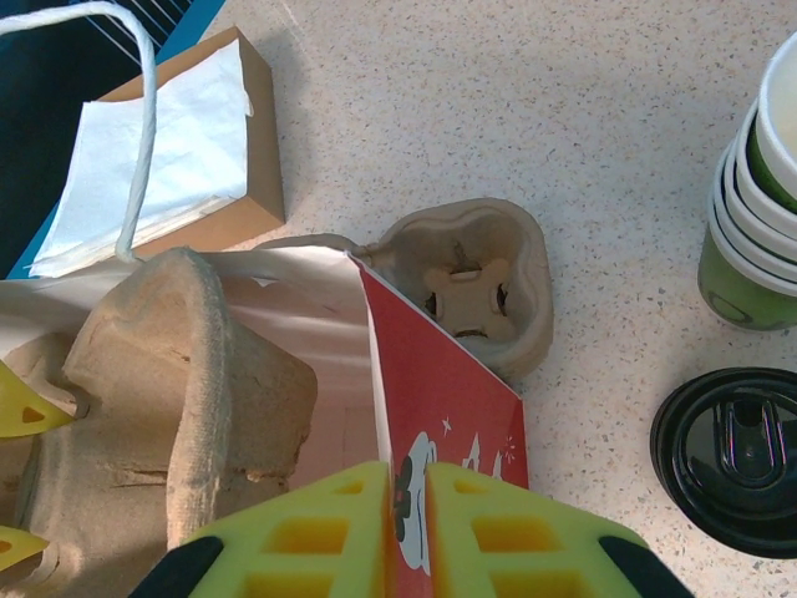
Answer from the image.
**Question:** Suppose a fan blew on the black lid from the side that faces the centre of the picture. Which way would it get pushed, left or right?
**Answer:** Right

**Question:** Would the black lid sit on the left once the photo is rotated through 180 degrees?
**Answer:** Yes

